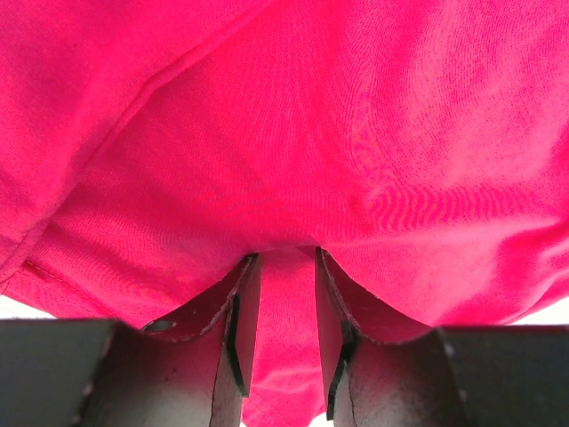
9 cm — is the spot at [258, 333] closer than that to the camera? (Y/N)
N
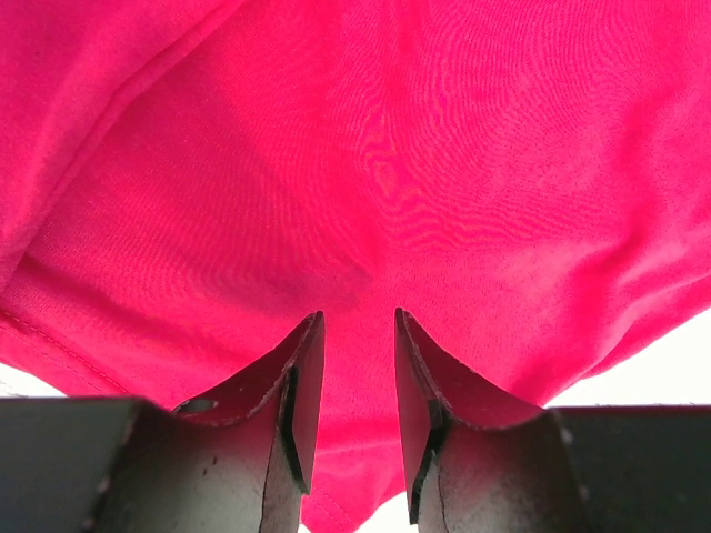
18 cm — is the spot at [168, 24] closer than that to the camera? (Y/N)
Y
